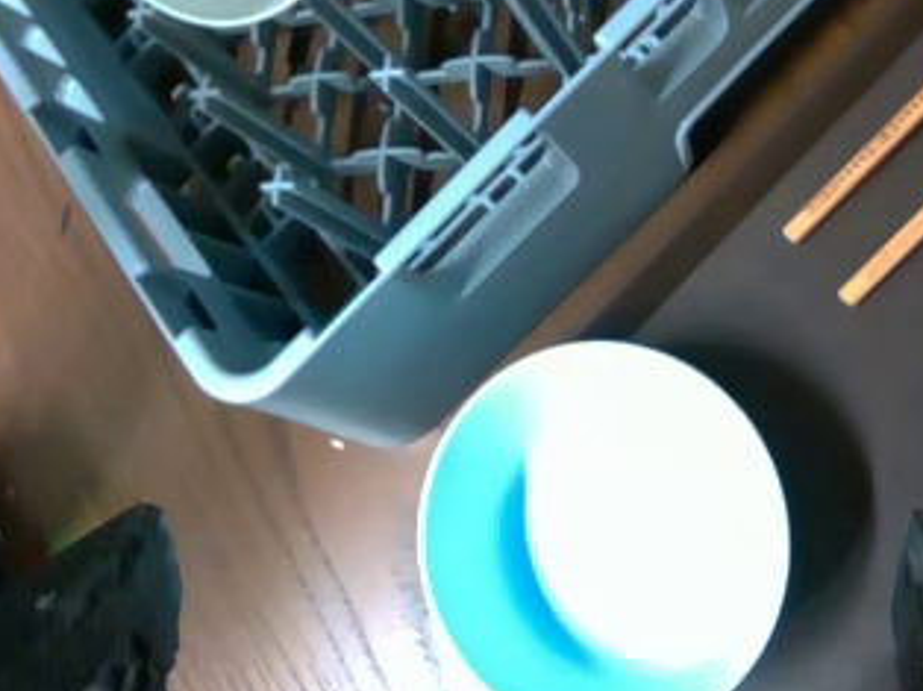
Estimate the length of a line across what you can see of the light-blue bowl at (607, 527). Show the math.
True size ≈ 11.8 cm
Edges: (473, 673), (739, 407)
Size in pixels = √((739 − 473)² + (673 − 407)²) = 376 px
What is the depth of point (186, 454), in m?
0.414
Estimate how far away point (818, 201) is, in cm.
34.0
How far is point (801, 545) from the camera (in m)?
0.317
